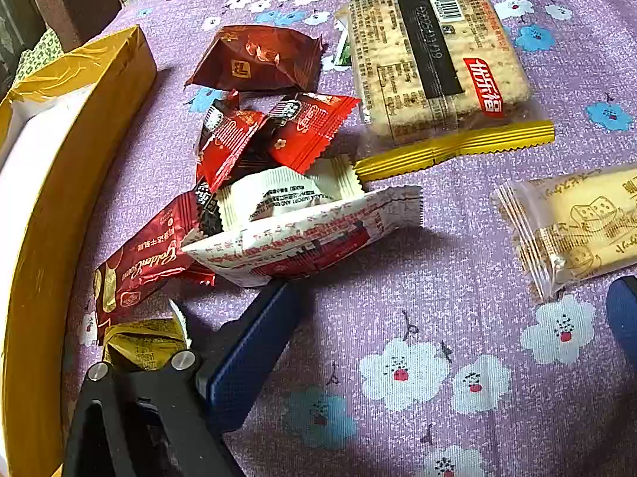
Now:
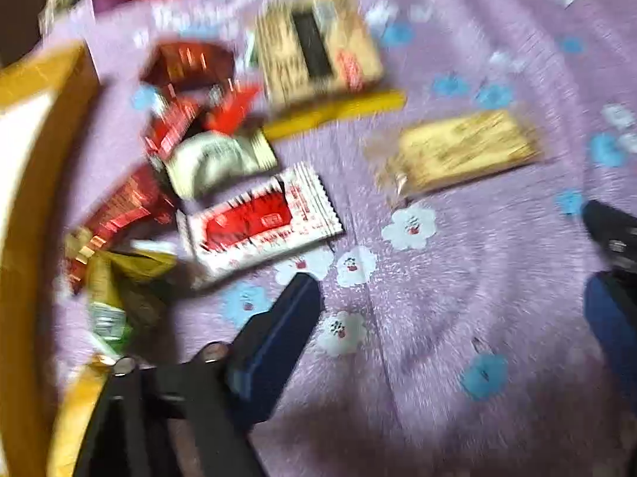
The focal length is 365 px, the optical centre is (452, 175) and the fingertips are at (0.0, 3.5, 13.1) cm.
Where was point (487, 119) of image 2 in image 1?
out of view
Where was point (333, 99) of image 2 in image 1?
[458, 126]
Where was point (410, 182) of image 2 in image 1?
[570, 267]
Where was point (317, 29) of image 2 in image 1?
[434, 23]
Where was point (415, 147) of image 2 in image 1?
[578, 212]
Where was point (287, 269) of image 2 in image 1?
[381, 378]
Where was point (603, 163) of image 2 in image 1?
out of view
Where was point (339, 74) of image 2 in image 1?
[467, 90]
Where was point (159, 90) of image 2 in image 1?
[219, 92]
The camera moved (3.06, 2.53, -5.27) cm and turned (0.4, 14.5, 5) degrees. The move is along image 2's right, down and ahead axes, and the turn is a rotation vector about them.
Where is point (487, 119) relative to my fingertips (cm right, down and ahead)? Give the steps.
Same point in image 1: out of view, so can't triangulate
Depth ≈ 20.1 cm
Right of the camera = (x - centre x) × depth / focal length = (487 - 452) × 20.1 / 365 = 1.9 cm
Down from the camera = (y - centre y) × depth / focal length = (119 - 175) × 20.1 / 365 = -3.1 cm
Offset = (right, down, depth) - fingertips = (1.9, -3.1, 20.1) - (0.0, 3.5, 13.1) = (1.9, -6.6, 7.0) cm
Between the fingers? no
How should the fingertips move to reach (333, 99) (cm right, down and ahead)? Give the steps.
Same point in image 1: (458, 126)
Lens distortion: too large to triangulate
Depth ≈ 19.1 cm
Right of the camera ≈ -6.6 cm
Down from the camera ≈ -4.2 cm
Offset = (right, down, depth) - fingertips = (-6.6, -4.2, 19.1) - (0.0, 3.5, 13.1) = (-6.6, -7.7, 6.0) cm
Between the fingers? no
